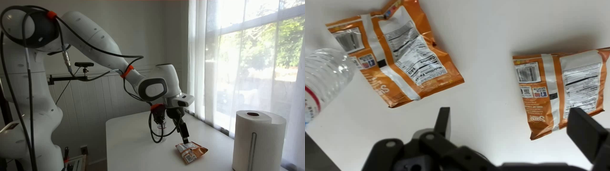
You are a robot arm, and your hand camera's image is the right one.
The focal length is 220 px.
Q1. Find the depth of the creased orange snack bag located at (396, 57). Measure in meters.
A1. ~0.309 m.

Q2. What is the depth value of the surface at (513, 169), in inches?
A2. ~3.6 in.

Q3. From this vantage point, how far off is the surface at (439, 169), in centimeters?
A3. ~10.2 cm.

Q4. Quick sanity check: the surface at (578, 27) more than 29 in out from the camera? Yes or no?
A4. No.

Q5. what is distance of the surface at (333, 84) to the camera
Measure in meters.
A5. ~0.307 m.

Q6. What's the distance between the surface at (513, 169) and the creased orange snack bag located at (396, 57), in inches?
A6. ~10.1 in.

